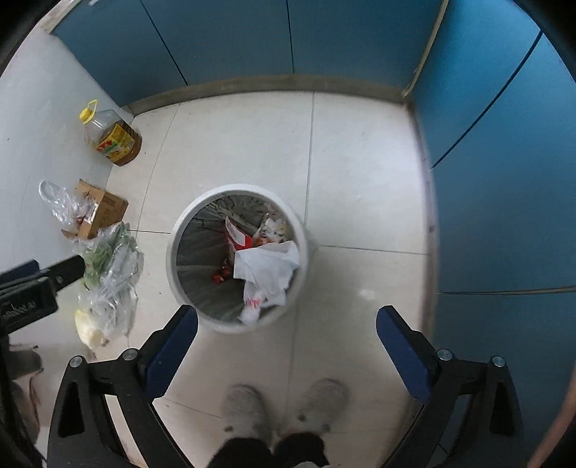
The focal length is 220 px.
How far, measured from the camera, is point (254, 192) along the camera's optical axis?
0.346 metres

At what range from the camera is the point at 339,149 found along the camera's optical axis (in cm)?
60.2

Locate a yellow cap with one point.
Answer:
(87, 115)

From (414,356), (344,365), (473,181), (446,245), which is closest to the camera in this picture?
(414,356)

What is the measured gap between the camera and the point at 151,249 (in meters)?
0.620

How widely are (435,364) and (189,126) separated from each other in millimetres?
893

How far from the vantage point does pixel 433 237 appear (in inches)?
20.14

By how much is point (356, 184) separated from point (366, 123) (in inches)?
9.15

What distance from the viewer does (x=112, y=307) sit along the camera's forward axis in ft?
1.752

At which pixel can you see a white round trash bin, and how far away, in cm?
(173, 252), 35.4 cm

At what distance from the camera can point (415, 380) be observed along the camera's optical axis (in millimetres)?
65

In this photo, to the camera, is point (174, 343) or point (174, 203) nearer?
point (174, 343)

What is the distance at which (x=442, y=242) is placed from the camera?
1.509 feet

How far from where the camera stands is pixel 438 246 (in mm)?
482

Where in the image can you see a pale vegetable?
[88,329]

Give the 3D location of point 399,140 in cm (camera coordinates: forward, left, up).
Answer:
(58.3, -35.1, 32.9)

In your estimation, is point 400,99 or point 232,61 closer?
point 232,61

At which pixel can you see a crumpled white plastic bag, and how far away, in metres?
[268, 270], 0.331 metres

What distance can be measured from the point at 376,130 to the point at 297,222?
49.9 cm

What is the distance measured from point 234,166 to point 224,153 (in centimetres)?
6.9

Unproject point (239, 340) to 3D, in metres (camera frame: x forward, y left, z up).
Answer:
(0.547, 0.130, -0.257)

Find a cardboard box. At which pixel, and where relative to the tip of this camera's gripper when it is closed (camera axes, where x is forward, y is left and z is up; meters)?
(101, 209), offset (0.426, 0.643, 0.157)
